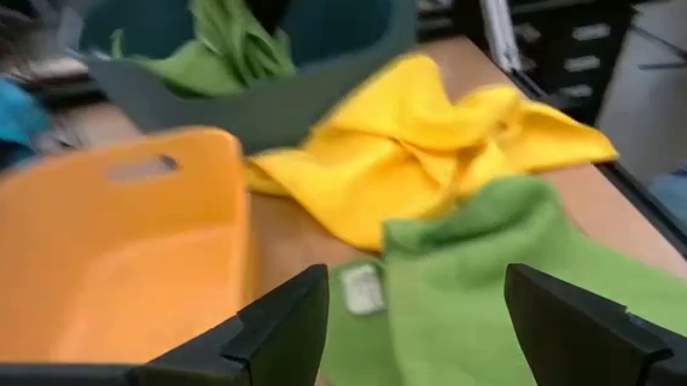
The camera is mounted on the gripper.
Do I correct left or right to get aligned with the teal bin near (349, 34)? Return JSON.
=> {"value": "left"}
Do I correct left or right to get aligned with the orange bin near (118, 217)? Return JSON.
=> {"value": "left"}
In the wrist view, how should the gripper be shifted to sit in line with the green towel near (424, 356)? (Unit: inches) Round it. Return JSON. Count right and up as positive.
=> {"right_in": 0, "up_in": -2}
